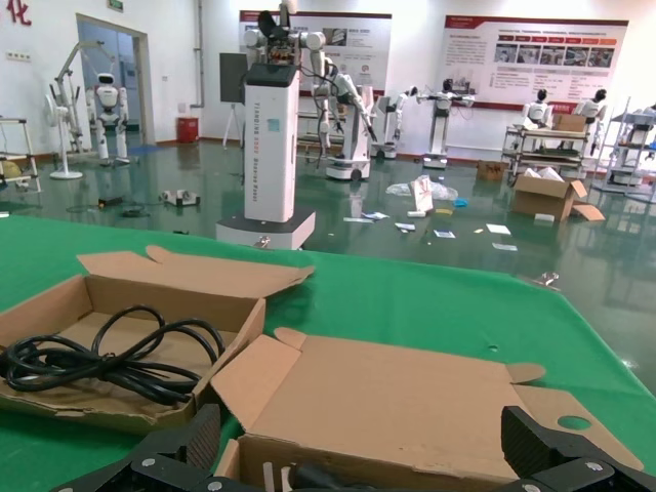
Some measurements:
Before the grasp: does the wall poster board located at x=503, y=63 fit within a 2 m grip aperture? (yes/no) Yes
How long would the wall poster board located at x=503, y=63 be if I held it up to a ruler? 2.543 m
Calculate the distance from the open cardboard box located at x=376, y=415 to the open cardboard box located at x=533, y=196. 4.683 m
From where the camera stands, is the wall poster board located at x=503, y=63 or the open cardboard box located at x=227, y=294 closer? The open cardboard box
